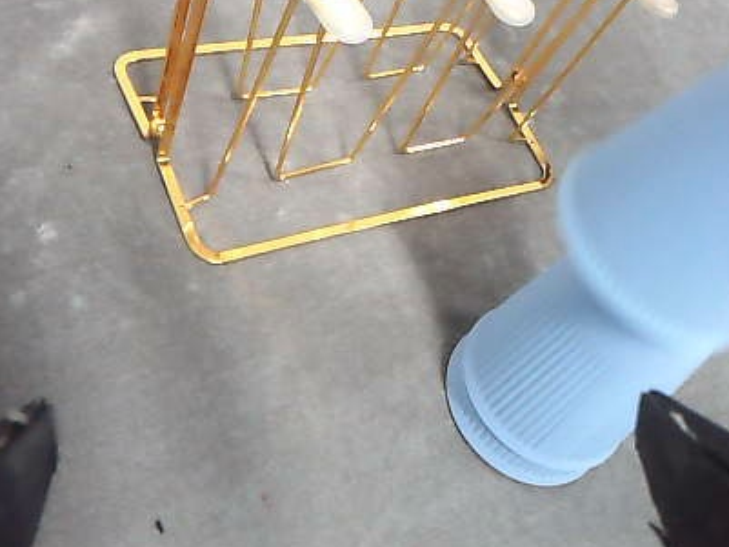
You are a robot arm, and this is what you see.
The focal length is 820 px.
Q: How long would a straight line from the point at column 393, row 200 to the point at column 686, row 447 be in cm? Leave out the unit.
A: 34.5
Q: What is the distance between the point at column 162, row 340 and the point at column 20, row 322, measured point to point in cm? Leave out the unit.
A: 5.8
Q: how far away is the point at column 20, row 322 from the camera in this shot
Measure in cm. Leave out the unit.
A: 34.2
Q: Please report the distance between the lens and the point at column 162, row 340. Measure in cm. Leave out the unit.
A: 36.1
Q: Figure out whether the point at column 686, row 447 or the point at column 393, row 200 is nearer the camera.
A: point at column 686, row 447
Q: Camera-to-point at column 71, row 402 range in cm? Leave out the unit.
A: 33.5
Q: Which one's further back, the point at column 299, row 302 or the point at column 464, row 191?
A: point at column 464, row 191
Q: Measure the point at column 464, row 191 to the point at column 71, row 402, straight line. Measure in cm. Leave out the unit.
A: 24.1
